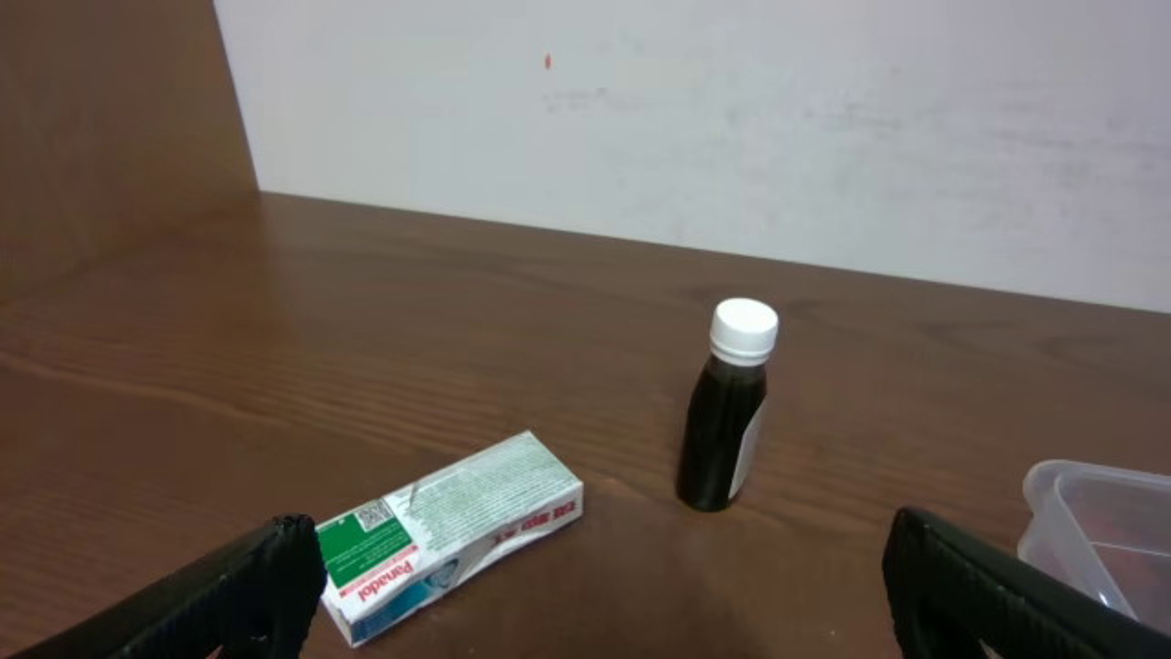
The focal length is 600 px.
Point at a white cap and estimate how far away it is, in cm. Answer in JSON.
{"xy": [745, 321], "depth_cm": 27.0}
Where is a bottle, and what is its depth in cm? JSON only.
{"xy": [725, 410], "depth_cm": 28.7}
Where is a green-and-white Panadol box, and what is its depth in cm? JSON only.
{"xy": [412, 542], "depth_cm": 25.5}
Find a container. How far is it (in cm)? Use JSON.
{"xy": [1100, 511], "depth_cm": 21.7}
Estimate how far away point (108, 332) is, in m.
0.440
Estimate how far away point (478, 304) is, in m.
0.499
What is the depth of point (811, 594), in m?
0.280
